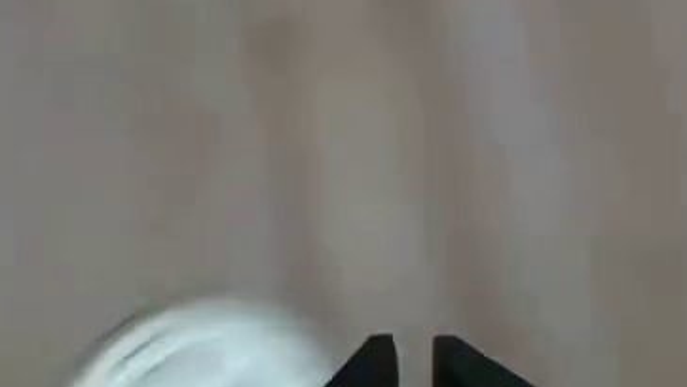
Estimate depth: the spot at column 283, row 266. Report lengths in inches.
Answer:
The spot at column 283, row 266 sits about 7.9 inches away.
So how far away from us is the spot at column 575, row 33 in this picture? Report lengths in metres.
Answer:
I'd say 0.211 metres.
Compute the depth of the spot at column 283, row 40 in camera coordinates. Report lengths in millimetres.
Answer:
About 225 millimetres.
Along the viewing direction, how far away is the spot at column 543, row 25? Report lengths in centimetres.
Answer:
Somewhere near 21.4 centimetres.
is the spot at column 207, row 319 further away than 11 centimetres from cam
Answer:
Yes
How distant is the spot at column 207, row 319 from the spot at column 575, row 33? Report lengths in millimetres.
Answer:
155 millimetres or so.
